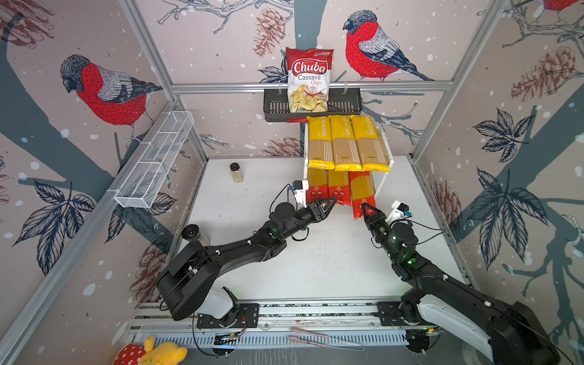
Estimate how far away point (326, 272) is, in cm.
84.4
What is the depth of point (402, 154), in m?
1.280
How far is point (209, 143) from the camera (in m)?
1.206
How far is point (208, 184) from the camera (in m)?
1.130
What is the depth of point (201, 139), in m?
1.186
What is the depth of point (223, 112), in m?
1.062
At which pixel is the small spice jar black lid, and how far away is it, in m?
(237, 175), 1.089 m
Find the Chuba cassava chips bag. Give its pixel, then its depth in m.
(305, 96), 0.890 m
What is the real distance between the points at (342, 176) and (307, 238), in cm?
32.4
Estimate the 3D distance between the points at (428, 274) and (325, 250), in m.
0.398
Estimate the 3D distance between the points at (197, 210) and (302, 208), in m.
0.588
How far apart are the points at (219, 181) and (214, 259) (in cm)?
72.0
